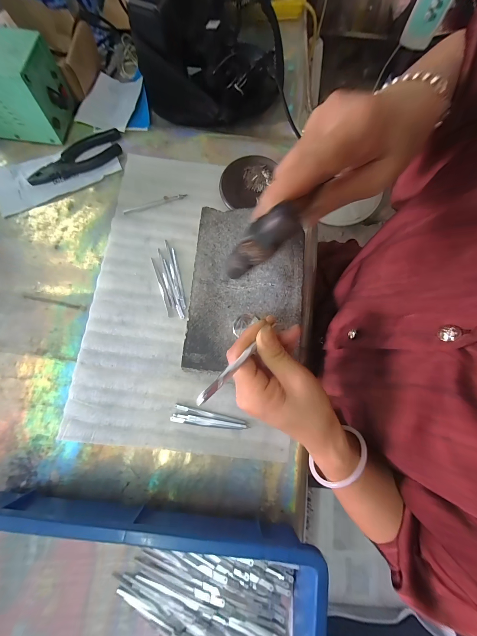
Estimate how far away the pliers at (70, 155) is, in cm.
40.8
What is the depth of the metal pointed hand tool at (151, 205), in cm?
39.5
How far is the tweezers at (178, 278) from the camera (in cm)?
37.6
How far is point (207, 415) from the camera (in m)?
0.34
